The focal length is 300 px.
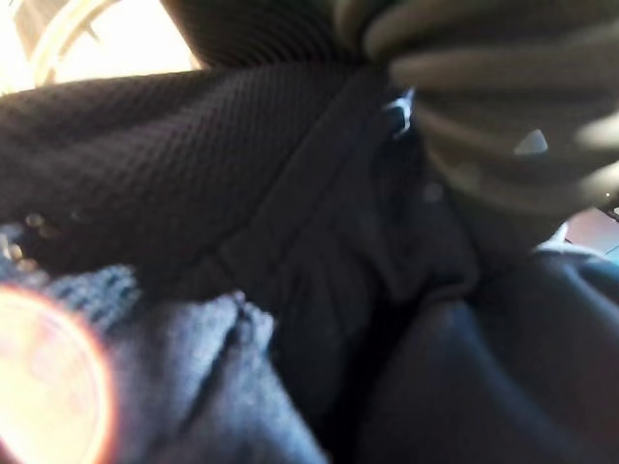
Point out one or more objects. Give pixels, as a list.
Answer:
- cloth (291, 291)

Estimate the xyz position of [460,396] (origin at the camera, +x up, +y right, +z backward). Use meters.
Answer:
(-0.031, 0.030, -0.063)

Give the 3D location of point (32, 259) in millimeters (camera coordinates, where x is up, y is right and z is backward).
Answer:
(-2, -48, -51)

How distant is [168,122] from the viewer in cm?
6.1

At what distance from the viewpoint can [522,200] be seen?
6.5 centimetres

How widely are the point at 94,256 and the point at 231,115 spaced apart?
38mm

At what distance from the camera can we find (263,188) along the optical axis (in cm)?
6.4

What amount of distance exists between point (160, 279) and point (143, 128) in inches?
1.19

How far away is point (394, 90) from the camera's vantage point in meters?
0.070

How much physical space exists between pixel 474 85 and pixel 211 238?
0.181ft

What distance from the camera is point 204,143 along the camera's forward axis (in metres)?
0.061

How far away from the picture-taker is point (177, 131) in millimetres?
61

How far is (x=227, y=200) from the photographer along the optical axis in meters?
0.062

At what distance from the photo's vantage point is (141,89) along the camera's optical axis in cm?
6.1
